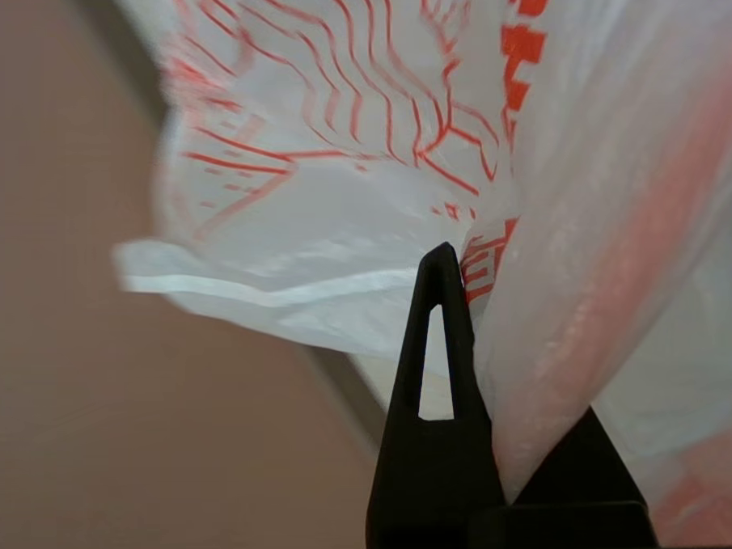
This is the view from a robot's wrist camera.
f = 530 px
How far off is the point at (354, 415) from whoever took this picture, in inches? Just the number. 18.6
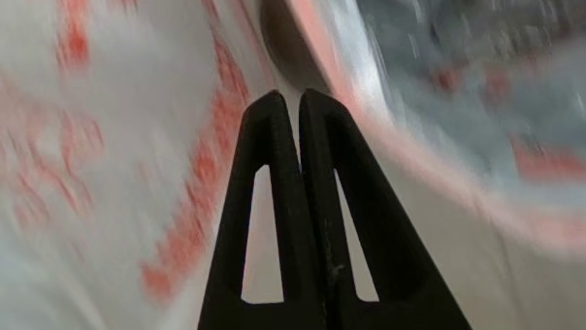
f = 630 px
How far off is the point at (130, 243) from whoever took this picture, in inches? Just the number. 18.0
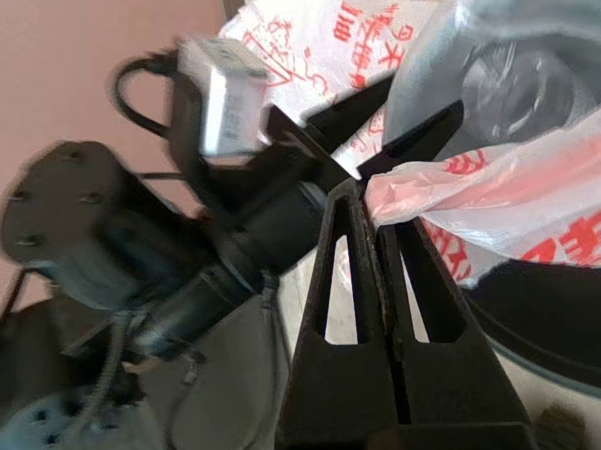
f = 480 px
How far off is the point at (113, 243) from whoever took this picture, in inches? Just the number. 8.9
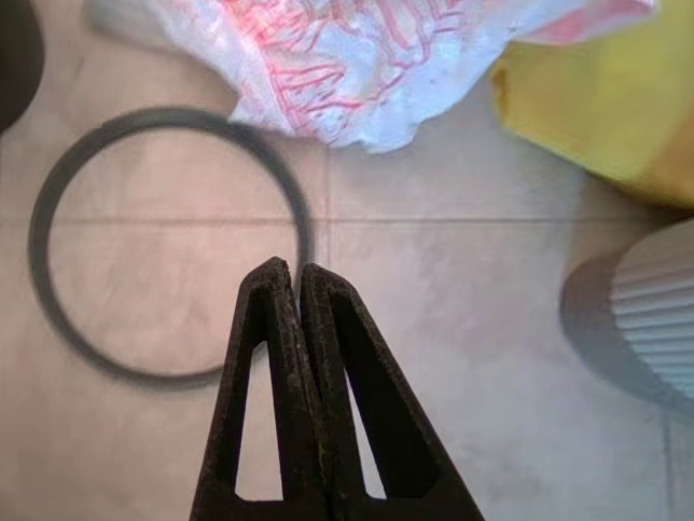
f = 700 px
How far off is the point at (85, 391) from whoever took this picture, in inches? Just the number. 22.7
